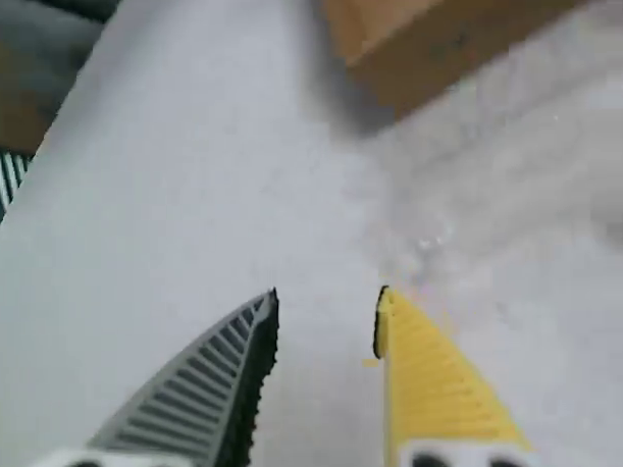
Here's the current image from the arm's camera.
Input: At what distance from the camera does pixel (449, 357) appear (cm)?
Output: Around 10.6 cm.
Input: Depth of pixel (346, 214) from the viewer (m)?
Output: Around 0.239 m.
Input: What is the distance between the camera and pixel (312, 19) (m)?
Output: Around 0.292 m.
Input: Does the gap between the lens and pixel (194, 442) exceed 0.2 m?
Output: Nope.
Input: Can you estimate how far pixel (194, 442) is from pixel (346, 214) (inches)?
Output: Around 6.7 in.
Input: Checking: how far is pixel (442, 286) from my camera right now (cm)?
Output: Around 20.0 cm.
